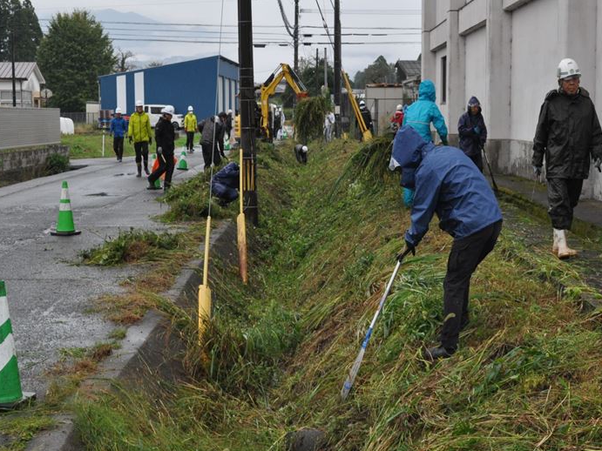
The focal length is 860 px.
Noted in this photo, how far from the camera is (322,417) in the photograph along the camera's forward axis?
5775mm

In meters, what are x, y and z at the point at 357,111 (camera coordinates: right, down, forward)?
(1.68, -3.38, 25.58)

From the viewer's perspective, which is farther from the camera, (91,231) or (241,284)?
(91,231)

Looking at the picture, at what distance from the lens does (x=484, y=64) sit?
67.8ft

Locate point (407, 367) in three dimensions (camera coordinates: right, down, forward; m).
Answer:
(0.68, 0.91, 5.53)

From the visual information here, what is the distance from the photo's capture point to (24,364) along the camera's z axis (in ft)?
20.1

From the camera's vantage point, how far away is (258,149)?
26.8 m

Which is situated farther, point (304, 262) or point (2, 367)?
point (304, 262)

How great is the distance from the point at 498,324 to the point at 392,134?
24.6 feet

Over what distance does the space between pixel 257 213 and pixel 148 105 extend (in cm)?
5381

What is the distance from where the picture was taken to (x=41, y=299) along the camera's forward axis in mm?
8291

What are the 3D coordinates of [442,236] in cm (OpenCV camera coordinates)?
(146, 11, 888)

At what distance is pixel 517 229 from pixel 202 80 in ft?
217

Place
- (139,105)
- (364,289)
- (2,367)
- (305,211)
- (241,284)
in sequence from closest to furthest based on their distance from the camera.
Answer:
(2,367), (364,289), (241,284), (305,211), (139,105)

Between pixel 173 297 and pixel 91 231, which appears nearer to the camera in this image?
pixel 173 297

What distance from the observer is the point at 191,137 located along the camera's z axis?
120 feet

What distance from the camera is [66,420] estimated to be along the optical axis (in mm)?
4922

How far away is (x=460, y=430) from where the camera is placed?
14.1 feet

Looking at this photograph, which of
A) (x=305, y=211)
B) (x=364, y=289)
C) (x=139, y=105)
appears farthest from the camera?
(x=139, y=105)

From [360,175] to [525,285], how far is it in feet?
23.5

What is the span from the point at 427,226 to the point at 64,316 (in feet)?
11.9

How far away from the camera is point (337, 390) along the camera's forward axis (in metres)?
6.10

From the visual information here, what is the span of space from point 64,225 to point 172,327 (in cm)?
540
